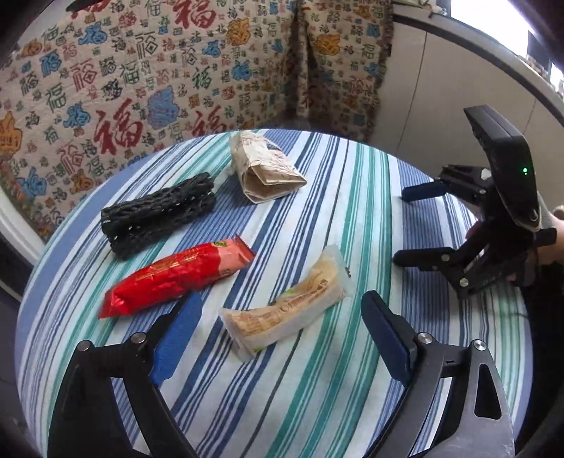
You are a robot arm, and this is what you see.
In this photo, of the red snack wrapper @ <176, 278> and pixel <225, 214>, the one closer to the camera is the red snack wrapper @ <176, 278>.
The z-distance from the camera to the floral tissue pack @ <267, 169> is 19.0 cm.
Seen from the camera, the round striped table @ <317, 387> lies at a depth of 11.5 cm.
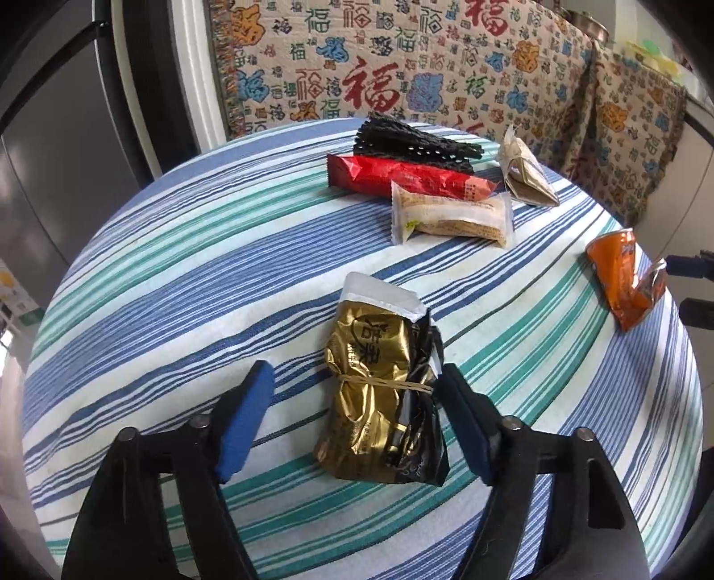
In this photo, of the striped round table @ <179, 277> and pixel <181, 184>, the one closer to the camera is the striped round table @ <179, 277>.
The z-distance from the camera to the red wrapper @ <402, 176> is 18.3 cm.
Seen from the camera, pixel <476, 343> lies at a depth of 13.1 cm.
